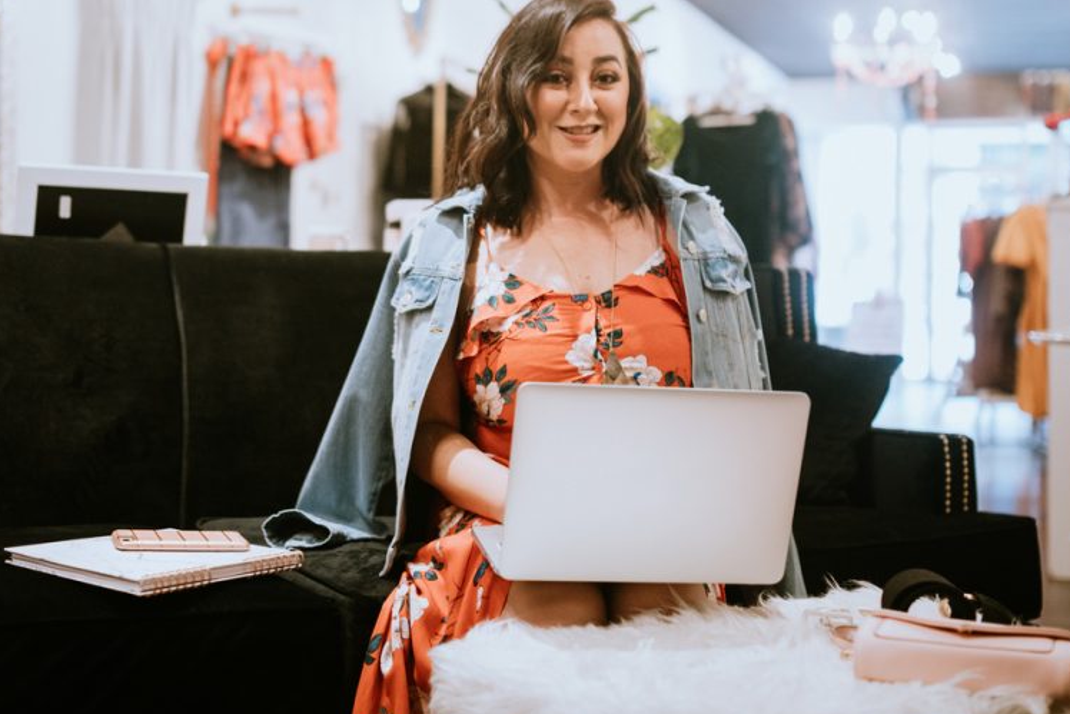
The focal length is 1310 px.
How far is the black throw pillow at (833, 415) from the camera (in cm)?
291.4
